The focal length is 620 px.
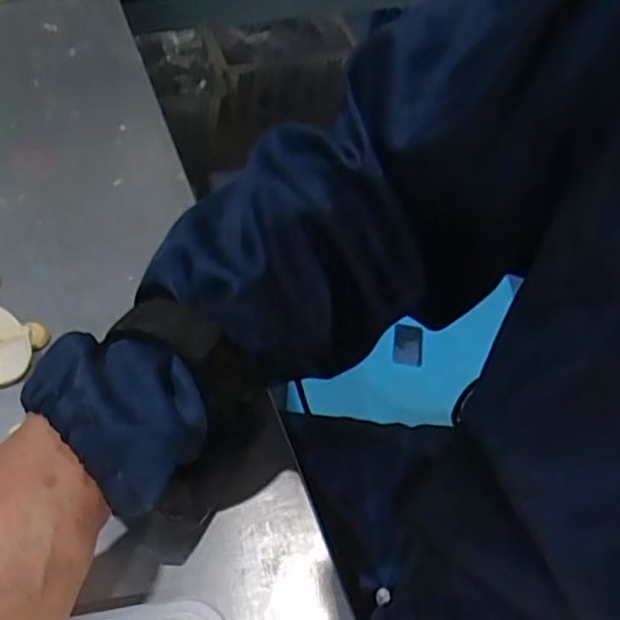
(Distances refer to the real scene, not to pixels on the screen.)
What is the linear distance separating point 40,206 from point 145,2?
1.574ft

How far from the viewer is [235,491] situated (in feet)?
1.043

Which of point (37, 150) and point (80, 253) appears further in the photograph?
point (37, 150)

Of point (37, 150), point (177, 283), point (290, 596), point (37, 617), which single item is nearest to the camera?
point (37, 617)

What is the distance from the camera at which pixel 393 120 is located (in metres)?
0.289

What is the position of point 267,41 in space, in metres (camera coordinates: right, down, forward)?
(-0.118, -0.624, 1.593)

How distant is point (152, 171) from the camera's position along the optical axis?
53.6cm

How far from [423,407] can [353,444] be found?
0.976 ft

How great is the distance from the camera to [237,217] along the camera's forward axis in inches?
11.72

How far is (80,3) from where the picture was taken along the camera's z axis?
730mm

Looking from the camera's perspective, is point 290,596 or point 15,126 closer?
point 290,596

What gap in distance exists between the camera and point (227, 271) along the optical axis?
0.864 ft

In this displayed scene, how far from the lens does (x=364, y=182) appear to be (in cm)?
29.1

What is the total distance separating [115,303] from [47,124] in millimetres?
221

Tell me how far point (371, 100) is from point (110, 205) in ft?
0.885

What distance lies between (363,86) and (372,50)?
16mm

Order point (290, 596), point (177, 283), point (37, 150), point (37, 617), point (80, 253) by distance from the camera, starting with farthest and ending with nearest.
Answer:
point (37, 150), point (80, 253), point (290, 596), point (177, 283), point (37, 617)

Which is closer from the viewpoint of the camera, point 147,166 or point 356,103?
point 356,103

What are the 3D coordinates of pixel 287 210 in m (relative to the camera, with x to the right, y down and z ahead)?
(-0.013, -0.043, 0.291)

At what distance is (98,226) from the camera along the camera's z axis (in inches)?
18.53

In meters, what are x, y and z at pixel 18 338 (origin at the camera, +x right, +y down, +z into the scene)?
(-0.185, 0.017, 0.369)

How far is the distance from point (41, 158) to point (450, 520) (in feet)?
1.382

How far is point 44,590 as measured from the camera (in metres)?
0.199
